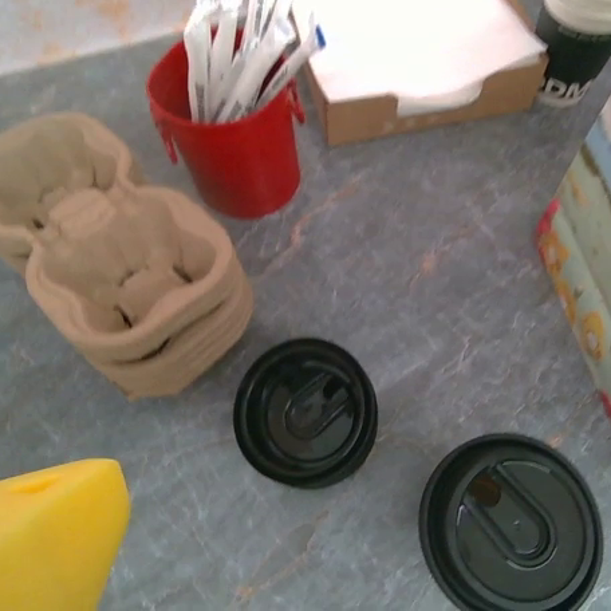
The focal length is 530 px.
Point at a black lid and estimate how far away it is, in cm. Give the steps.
Position in the image: (509, 517)
Endpoints: (420, 522), (599, 522)
Span in the image = 599 − 420 = 179 px
True span ≈ 8.6 cm
Distance from the camera = focal length × true span ÷ span in the image = 530 × 8.6 ÷ 179 = 25.5 cm
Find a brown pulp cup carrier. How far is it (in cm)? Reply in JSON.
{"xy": [127, 265], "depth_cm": 34.5}
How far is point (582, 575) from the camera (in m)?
0.237
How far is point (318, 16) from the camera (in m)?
0.500
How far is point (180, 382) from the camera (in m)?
0.329
